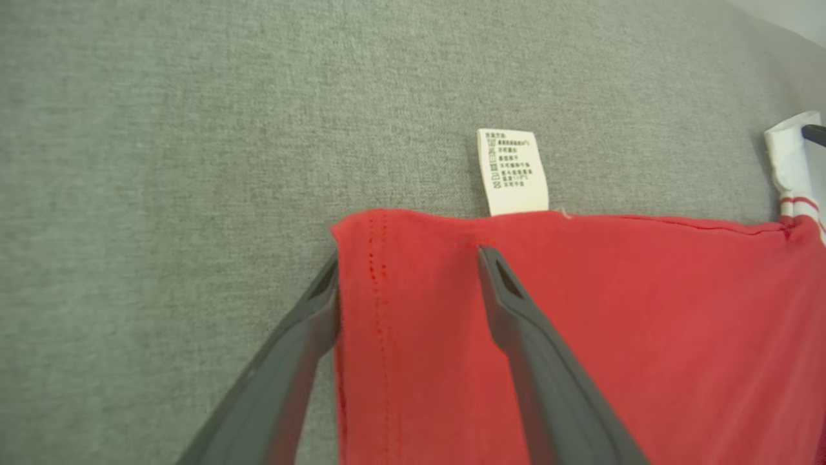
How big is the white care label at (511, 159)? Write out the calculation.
Physical span: about 3.1 cm
Edges: (508, 129), (517, 212)
Span in pixels = sqrt((517 - 508)^2 + (212 - 129)^2) = 83 px
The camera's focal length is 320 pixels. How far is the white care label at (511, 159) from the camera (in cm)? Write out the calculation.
Distance from the camera = focal length * physical span / span in pixels = 320 * 3.1 / 83 = 12.0 cm
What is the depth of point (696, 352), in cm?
12.8
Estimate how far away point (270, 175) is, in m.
0.095
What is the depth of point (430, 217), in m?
0.105
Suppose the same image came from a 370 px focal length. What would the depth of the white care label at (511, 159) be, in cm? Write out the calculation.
Distance from the camera = focal length * physical span / span in pixels = 370 * 3.1 / 83 = 13.8 cm
